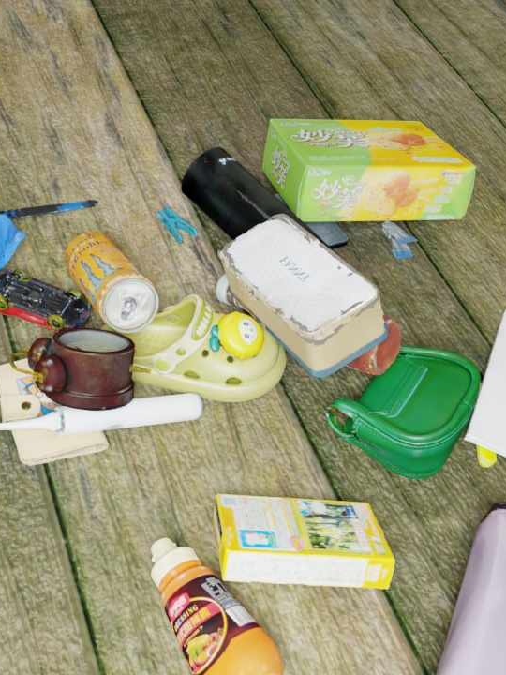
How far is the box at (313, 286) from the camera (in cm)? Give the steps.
Opposite edges: (242, 233), (366, 353)
Actual size ≈ 16.0 cm
Size in pixels = √((366 − 242)² + (353 − 233)²) = 173 px
Focal length ≈ 860 px
Depth = focal length × actual size / size in pixels = 860 × 16.0 / 173 = 79.5 cm
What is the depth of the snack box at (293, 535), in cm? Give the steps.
Opposite edges: (217, 537), (388, 545)
Actual size ≈ 14.4 cm
Size in pixels = √((388 − 217)² + (545 − 537)²) = 171 px
Depth = focal length × actual size / size in pixels = 860 × 14.4 / 171 = 72.4 cm
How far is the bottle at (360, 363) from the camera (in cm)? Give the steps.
Opposite edges: (217, 299), (400, 347)
Actual size ≈ 19.1 cm
Size in pixels = √((400 − 217)² + (347 − 299)²) = 189 px
Depth = focal length × actual size / size in pixels = 860 × 19.1 / 189 = 86.9 cm
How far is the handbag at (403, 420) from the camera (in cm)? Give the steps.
Opposite edges: (461, 354), (385, 467)
Actual size ≈ 13.1 cm
Size in pixels = √((461 − 385)² + (467 − 354)²) = 136 px
Depth = focal length × actual size / size in pixels = 860 × 13.1 / 136 = 82.8 cm
